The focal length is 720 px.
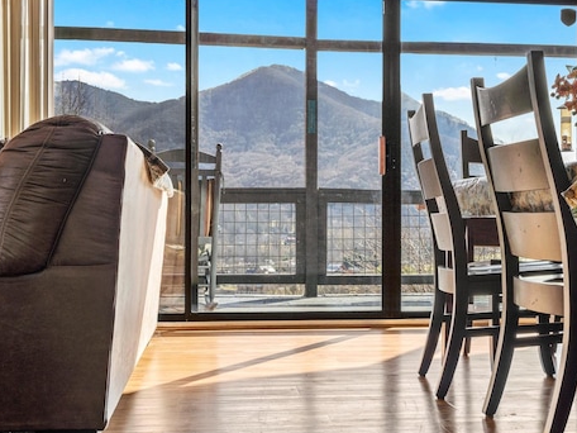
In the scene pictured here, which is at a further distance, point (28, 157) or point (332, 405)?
point (332, 405)

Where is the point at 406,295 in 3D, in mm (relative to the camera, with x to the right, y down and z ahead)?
(769, 514, 4624)

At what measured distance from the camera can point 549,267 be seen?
8.71 feet

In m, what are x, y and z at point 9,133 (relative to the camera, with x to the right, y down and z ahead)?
(-1.67, -0.50, 4.40)

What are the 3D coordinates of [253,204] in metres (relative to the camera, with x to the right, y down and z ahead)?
(-0.22, -0.08, 4.63)

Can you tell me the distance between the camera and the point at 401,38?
4.66m

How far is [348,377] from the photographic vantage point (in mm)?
2866

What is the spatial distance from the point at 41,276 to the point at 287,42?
3.15 m

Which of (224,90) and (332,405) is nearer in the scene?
(332,405)

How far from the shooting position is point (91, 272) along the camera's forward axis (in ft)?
5.98

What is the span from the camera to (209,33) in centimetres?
462

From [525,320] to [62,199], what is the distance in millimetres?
3586

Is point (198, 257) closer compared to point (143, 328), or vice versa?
point (143, 328)

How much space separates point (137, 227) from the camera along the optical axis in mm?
2289

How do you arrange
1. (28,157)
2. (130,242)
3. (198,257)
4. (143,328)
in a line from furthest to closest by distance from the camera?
(198,257) → (143,328) → (130,242) → (28,157)

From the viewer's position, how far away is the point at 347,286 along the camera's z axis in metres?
4.62

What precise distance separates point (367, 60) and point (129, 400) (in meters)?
2.91

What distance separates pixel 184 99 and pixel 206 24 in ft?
1.65

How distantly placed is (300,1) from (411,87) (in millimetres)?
905

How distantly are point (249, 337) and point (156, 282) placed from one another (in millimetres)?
815

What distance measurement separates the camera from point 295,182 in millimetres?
4642

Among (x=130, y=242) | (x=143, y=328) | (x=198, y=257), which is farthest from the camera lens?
(x=198, y=257)

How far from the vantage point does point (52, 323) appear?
1810mm
